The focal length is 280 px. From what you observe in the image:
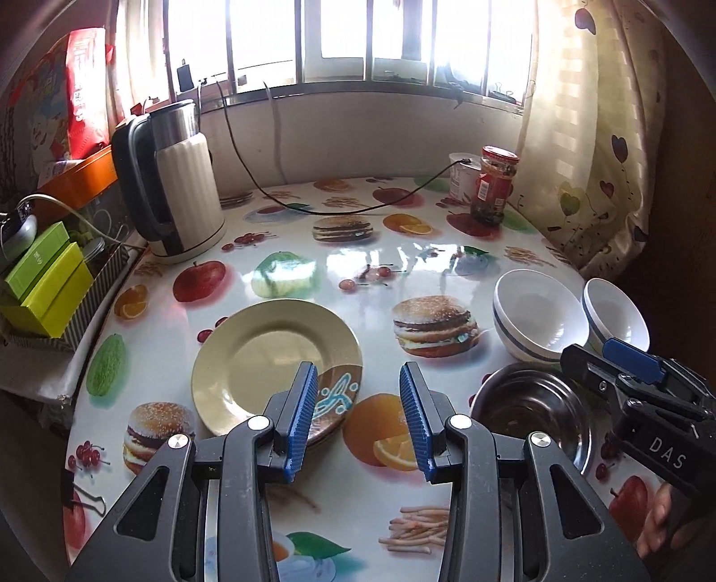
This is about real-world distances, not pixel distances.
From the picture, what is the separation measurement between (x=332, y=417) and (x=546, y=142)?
651 millimetres

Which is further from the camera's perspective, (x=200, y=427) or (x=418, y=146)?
(x=418, y=146)

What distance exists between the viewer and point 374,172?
582 mm

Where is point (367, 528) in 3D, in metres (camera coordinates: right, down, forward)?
(0.008, 0.168, 0.151)

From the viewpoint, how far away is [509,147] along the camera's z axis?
554 millimetres

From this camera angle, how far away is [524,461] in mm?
58

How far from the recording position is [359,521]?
0.156m

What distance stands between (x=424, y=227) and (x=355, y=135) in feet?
0.900

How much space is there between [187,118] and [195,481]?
1.391 ft

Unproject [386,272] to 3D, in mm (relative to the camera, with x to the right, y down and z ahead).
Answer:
(39, -36, 347)

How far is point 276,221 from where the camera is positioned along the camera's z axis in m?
0.443

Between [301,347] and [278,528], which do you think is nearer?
[278,528]

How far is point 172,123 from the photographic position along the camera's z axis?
25.0 centimetres

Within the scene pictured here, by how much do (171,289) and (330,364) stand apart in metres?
0.268

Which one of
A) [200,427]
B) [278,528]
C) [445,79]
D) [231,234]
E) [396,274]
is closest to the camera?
[278,528]

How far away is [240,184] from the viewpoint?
537 mm

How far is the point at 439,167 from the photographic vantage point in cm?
58.8

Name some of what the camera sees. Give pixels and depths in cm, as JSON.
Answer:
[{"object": "white cup", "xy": [463, 175], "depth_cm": 45.7}, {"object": "table", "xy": [358, 528], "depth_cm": 15.2}, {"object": "plates", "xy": [269, 358], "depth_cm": 23.2}]
